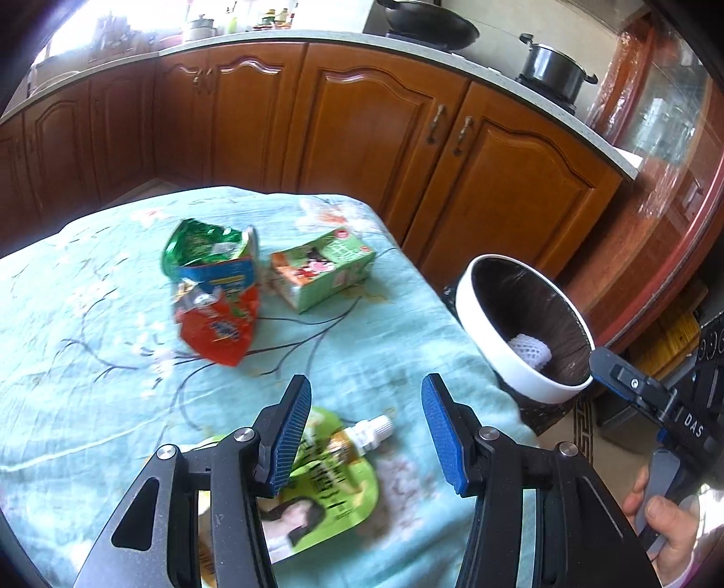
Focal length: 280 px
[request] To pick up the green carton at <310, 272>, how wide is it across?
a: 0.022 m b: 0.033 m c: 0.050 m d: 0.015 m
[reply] c
